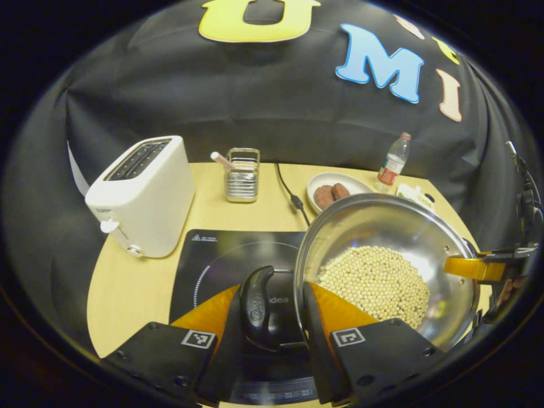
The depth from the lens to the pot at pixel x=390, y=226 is 9.3in.
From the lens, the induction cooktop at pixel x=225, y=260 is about 10.4in away.
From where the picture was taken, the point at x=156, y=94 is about 13.5in away.
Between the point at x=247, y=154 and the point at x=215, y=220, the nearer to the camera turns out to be the point at x=215, y=220.
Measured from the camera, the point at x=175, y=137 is 13.1in away.
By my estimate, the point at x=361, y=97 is 17.1in from the camera.
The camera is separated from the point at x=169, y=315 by 7.2in.
